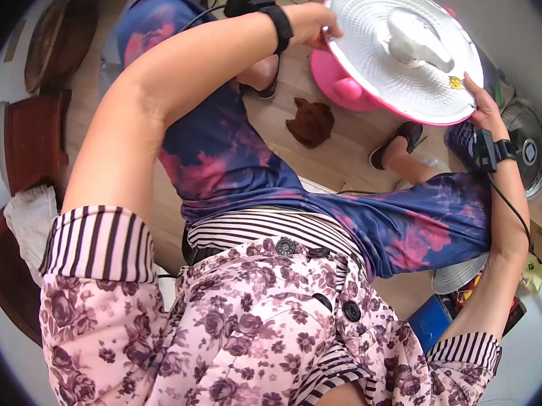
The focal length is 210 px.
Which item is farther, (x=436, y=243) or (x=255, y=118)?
(x=255, y=118)

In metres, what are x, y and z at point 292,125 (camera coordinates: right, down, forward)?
(0.064, -0.239, 0.613)

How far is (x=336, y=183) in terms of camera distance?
694mm

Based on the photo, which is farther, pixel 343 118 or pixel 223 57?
pixel 343 118

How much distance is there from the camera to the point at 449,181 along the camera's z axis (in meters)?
0.298

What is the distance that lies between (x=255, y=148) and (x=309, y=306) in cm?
25.8

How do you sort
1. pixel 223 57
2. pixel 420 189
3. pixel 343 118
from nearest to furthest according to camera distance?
pixel 223 57 < pixel 420 189 < pixel 343 118

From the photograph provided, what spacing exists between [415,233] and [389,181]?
1.330 feet

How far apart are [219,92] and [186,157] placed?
10.0 centimetres

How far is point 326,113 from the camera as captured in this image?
0.559 meters

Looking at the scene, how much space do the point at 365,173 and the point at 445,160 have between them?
0.359 metres

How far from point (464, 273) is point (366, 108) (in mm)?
759

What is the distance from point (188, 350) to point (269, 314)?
63 millimetres

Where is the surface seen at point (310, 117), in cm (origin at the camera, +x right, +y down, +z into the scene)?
(11.0, -24.1, 54.8)

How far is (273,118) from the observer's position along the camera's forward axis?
0.617 meters

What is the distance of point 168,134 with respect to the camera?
0.733 ft

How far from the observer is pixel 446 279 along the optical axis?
0.562m

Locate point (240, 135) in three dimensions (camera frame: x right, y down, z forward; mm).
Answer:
(-46, -101, 301)

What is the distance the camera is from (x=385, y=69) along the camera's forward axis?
28.7cm

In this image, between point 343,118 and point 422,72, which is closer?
point 422,72

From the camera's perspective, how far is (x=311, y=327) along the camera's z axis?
12.6cm

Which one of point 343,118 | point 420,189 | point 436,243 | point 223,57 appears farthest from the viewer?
point 343,118

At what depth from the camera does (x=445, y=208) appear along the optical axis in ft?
0.907
